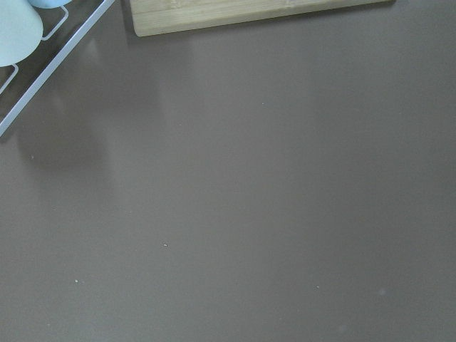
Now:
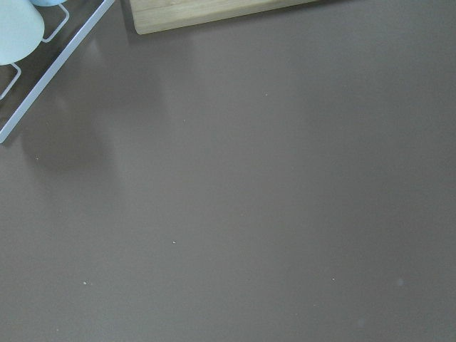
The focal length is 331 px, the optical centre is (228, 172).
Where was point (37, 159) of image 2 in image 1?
[32, 157]
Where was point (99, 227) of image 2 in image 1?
[92, 227]
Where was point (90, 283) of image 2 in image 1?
[81, 281]
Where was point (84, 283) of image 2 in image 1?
[76, 281]
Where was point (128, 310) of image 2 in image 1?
[118, 308]
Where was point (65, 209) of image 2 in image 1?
[59, 208]
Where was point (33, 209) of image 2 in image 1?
[28, 207]
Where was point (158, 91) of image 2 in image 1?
[155, 95]
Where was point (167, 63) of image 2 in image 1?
[165, 66]
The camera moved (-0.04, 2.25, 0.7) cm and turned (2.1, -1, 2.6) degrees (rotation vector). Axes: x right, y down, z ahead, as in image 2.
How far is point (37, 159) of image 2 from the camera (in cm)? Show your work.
Match in image 1: (32, 157)
Lens distortion: small
With the camera's turn undone = (32, 157) rotated by (-2.1, 1, -2.6) degrees = (40, 178)
Disparity in y = 178 − 159 = 19 px
Pixels from centre = 178 − 172 = 6 px
Depth = (focal length × move down − pixels from centre × move ahead) / disparity = (331 × 2.25 − 6 × 0.7) / 19 = (744.75 − 4.2) / 19 = 740.55 / 19 = 39.0 cm
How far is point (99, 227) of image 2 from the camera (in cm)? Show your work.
Match in image 1: (92, 227)
Lens distortion: small
With the camera's turn undone = (92, 227) rotated by (-2.1, 1, -2.6) degrees = (101, 245)
Disparity in y = 245 − 227 = 18 px
Pixels from centre = 245 − 172 = 73 px
Depth = (focal length × move down − pixels from centre × move ahead) / disparity = (331 × 2.25 − 73 × 0.7) / 18 = (744.75 − 51.1) / 18 = 693.65 / 18 = 38.5 cm
